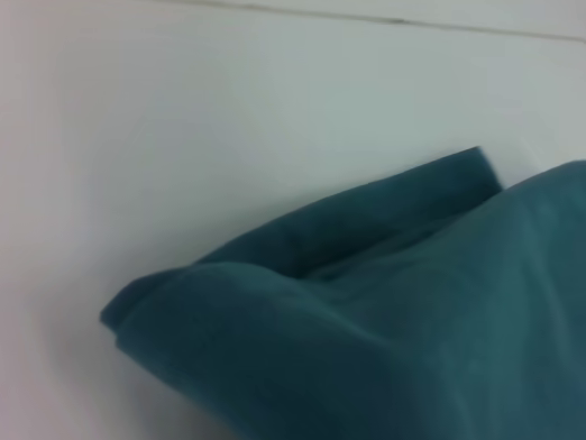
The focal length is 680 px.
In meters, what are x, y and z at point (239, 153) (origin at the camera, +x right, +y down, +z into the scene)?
(-0.023, -0.029, 0.300)

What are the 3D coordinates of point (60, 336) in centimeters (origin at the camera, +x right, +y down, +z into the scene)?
(-7.4, 3.7, 21.7)

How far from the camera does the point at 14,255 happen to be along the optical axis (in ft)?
0.733

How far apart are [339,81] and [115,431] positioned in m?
0.222

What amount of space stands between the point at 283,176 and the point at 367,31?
0.142m

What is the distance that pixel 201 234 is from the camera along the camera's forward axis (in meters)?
0.266

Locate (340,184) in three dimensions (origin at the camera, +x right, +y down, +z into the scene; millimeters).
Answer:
(23, -17, 323)

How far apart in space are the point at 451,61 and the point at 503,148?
68 millimetres

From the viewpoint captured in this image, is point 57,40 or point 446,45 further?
point 446,45

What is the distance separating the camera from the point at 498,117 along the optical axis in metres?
0.432

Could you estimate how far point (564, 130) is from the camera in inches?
18.41

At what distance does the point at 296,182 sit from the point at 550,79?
27.7 cm

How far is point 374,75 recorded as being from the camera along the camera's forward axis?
384 millimetres

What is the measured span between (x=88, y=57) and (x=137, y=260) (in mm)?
95

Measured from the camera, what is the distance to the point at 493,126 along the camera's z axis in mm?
423

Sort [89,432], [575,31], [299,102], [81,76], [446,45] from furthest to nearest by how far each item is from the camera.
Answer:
[575,31] > [446,45] > [299,102] > [81,76] > [89,432]

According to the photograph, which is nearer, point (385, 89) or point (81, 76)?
point (81, 76)

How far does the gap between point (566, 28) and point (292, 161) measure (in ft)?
1.168

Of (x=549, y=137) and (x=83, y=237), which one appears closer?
(x=83, y=237)

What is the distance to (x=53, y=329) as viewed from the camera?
0.713 feet

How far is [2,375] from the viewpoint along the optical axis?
8.00 inches

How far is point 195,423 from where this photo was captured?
0.225 meters

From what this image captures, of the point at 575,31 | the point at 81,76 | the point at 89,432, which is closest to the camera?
the point at 89,432
